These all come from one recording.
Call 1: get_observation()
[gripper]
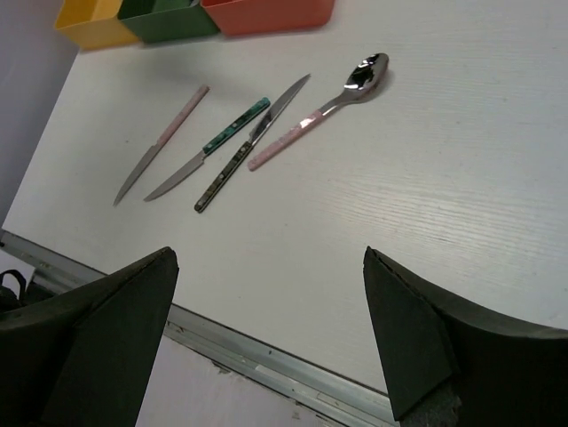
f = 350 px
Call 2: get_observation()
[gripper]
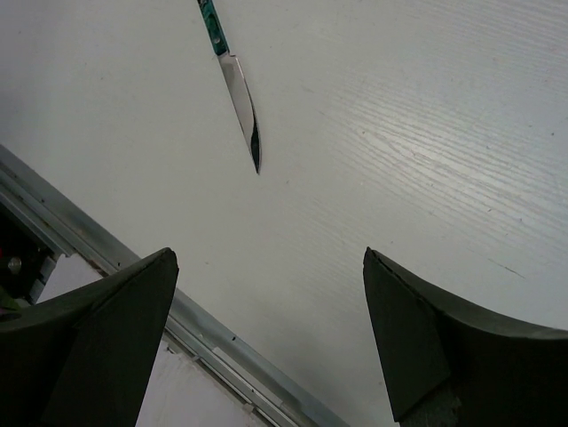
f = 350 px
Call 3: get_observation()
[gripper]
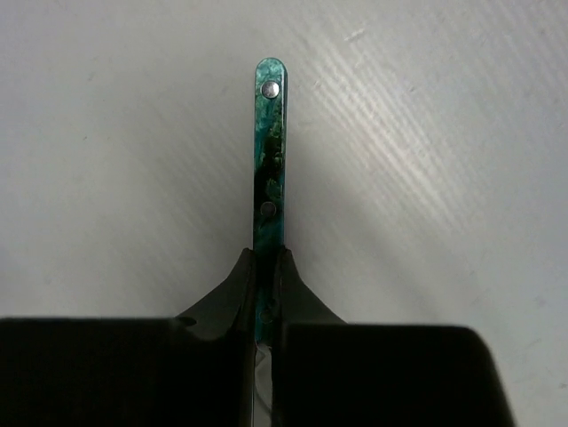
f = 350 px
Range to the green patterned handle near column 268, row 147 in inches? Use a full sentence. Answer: The distance between the lens and the green patterned handle near column 268, row 147 is 5.2 inches.
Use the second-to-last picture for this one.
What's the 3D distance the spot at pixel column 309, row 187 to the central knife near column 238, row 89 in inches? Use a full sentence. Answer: The vector from the spot at pixel column 309, row 187 to the central knife near column 238, row 89 has a length of 4.5 inches.
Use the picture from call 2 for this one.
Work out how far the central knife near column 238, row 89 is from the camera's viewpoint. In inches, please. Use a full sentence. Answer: The z-distance from the camera to the central knife near column 238, row 89 is 12.3 inches.
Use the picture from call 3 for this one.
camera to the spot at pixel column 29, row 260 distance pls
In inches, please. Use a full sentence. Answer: The spot at pixel column 29, row 260 has a depth from the camera of 6.2 inches.
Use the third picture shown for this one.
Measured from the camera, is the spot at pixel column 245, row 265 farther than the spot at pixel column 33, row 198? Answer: nope
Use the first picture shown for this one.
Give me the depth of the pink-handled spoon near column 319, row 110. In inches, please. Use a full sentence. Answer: In camera coordinates, the pink-handled spoon near column 319, row 110 has a depth of 16.9 inches.
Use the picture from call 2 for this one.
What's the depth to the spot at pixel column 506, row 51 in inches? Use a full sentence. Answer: The spot at pixel column 506, row 51 appears at a camera distance of 9.4 inches.
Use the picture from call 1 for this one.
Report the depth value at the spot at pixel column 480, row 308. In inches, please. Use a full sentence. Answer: Relative to the camera, the spot at pixel column 480, row 308 sits at a depth of 3.4 inches.
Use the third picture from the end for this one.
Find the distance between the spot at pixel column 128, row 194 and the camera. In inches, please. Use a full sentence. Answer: The depth of the spot at pixel column 128, row 194 is 21.2 inches.
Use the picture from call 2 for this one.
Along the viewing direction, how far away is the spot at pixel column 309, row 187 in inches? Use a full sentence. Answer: Seen from the camera, the spot at pixel column 309, row 187 lies at a depth of 11.0 inches.
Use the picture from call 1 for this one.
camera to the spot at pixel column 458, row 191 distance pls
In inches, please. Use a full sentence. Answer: The distance from the camera to the spot at pixel column 458, row 191 is 13.6 inches.
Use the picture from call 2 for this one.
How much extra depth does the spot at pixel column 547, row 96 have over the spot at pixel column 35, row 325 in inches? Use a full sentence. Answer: The depth of the spot at pixel column 547, row 96 minus the depth of the spot at pixel column 35, row 325 comes out to 6.3 inches.
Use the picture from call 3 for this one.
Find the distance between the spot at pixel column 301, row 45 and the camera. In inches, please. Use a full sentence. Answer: The picture puts the spot at pixel column 301, row 45 at a depth of 5.3 inches.
